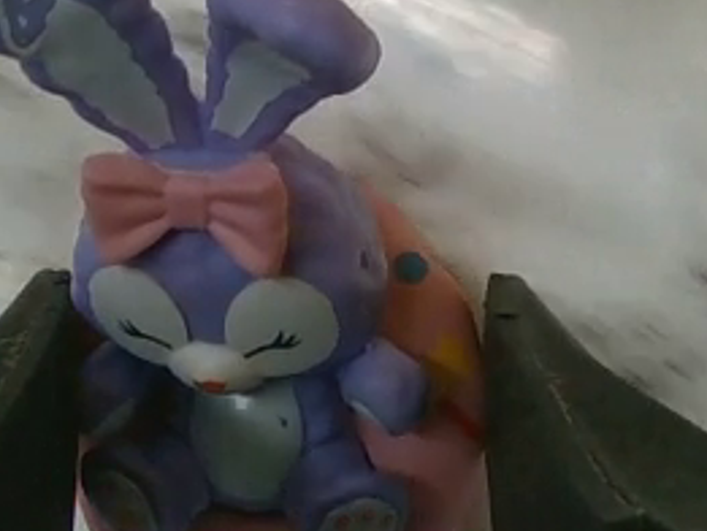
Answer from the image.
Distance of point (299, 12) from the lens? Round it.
0.10 m
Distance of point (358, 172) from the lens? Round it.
0.16 m
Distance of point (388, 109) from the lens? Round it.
0.16 m
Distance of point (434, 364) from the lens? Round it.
0.13 m
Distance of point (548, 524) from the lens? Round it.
0.10 m
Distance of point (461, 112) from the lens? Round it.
0.16 m
